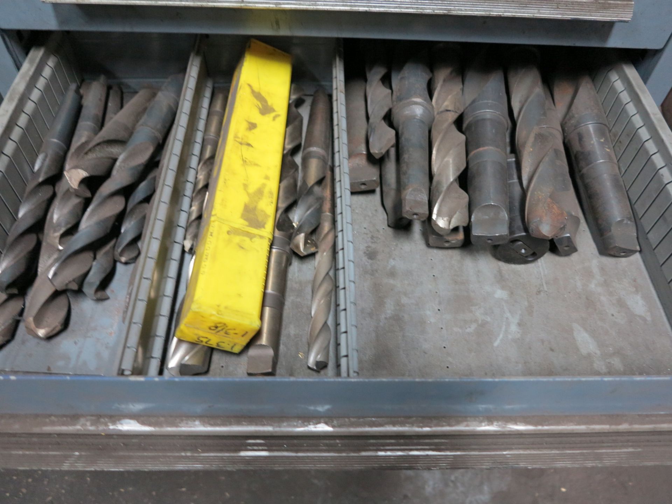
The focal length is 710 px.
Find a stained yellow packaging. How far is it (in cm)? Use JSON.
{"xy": [240, 205], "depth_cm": 63.0}
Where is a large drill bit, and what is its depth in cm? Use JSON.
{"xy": [277, 252], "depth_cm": 64.8}
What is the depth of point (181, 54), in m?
0.762
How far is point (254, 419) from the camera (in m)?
0.583
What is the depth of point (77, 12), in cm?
64.5
